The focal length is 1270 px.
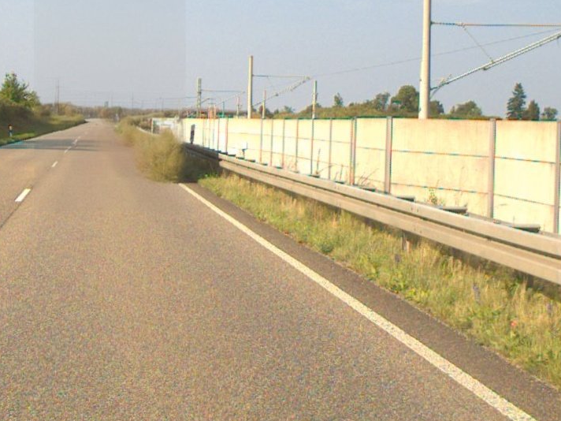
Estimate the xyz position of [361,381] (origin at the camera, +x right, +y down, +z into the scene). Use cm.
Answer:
(47, 97, 781)

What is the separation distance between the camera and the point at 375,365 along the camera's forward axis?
326 inches

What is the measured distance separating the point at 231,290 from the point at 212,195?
49.5ft

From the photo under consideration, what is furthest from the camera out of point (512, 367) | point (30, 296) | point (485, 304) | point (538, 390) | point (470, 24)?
point (470, 24)

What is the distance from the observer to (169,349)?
869cm

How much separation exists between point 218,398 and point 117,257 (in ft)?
24.4

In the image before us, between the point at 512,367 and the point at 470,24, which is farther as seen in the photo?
the point at 470,24

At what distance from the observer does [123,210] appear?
22.2 meters

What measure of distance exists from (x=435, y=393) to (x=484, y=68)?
37622mm

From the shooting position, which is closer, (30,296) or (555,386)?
(555,386)

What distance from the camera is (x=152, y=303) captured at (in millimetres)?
10871

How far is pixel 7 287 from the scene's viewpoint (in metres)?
11.7

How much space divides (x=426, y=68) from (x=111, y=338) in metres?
36.2

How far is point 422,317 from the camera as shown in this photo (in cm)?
1038

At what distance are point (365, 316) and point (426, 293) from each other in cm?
94

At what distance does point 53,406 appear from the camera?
6.94 m

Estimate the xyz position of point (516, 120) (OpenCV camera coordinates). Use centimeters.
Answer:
(632, -236, 3529)

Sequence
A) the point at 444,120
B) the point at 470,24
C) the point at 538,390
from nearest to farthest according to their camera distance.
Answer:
the point at 538,390 < the point at 444,120 < the point at 470,24

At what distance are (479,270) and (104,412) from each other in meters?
6.44

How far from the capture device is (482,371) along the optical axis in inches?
326

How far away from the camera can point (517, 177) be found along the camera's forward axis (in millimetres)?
35291

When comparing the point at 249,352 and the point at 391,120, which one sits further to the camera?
the point at 391,120

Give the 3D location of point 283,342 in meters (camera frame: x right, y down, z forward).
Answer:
(0.01, 0.88, 9.13)
